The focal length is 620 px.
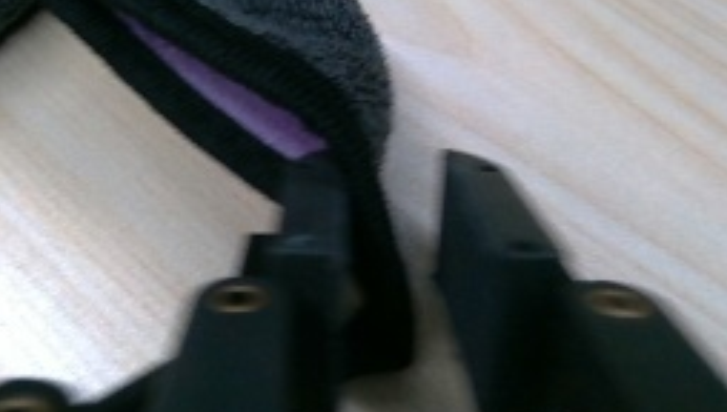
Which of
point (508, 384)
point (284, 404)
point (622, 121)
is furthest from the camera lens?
point (622, 121)

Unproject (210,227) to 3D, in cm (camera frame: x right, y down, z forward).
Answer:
(-2.8, 0.4, 11.4)

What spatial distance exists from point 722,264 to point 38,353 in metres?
0.121

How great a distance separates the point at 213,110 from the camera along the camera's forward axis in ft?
0.310

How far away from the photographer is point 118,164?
11.7 centimetres

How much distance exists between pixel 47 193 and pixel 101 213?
0.47 inches

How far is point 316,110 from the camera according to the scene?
0.087m

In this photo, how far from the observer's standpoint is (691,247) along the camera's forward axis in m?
0.118

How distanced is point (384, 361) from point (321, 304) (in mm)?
28

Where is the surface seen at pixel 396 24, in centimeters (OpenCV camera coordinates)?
(0.7, -3.9, 13.2)

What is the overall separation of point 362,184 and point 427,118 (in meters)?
0.041

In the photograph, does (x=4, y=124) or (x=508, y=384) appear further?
(x=4, y=124)

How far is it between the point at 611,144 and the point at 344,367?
70mm

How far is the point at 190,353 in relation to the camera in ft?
0.197

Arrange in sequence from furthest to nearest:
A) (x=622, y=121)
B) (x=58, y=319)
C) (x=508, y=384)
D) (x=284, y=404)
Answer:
(x=622, y=121)
(x=58, y=319)
(x=508, y=384)
(x=284, y=404)

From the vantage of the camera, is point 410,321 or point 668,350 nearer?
point 668,350

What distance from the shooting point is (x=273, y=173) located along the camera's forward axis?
0.096m

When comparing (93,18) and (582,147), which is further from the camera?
(582,147)

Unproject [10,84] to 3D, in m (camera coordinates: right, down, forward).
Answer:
(-0.073, -0.025, 0.122)

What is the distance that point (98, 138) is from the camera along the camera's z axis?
119 millimetres

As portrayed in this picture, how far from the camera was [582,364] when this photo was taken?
0.067 meters

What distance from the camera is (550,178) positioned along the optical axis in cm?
12.1

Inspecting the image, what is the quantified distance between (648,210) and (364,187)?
6.2cm
